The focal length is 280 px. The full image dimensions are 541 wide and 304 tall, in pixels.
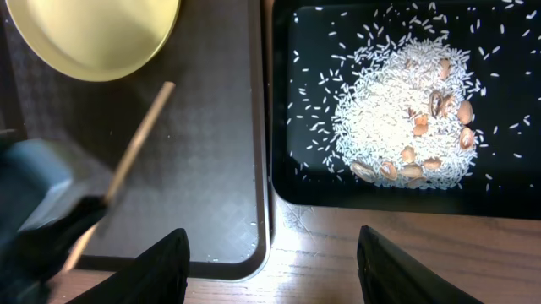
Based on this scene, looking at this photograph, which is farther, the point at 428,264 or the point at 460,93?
the point at 428,264

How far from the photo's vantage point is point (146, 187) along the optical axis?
30.9 cm

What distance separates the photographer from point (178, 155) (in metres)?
0.29

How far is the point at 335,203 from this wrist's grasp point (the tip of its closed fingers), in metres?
0.17

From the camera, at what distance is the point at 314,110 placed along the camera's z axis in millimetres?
264

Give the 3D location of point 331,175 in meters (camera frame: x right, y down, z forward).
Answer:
(0.064, 0.024, 0.274)

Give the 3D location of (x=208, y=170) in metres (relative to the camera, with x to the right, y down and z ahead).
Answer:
(-0.064, 0.021, 0.293)

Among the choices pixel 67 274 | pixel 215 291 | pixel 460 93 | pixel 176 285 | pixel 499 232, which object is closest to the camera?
pixel 176 285

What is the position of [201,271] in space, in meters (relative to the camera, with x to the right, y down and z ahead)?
(-0.076, 0.139, 0.314)

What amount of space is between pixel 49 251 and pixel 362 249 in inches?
8.59

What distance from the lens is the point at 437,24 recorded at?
23.3cm

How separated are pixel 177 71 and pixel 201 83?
27 mm

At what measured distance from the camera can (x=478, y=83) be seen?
0.778 feet

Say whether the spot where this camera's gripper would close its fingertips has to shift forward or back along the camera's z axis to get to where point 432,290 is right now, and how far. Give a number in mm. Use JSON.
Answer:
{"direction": "back", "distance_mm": 39}

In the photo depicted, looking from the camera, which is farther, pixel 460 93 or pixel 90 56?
pixel 90 56

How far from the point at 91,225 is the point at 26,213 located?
89 millimetres

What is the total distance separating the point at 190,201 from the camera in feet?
1.00

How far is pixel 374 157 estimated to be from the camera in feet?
0.86

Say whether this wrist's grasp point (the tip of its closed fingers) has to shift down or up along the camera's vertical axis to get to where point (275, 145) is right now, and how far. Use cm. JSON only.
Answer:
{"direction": "up", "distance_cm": 4.0}

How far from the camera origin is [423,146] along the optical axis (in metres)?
0.25

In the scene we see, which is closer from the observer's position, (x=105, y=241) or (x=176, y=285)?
(x=176, y=285)

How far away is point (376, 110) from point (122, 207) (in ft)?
0.98

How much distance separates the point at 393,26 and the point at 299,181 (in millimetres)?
165

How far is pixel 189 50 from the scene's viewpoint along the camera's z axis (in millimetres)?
271

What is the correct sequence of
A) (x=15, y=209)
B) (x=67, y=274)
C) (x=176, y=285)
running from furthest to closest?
(x=67, y=274) > (x=15, y=209) > (x=176, y=285)

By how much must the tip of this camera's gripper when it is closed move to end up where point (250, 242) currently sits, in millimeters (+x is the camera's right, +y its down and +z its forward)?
(-19, 67, 208)

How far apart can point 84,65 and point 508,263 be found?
471 mm
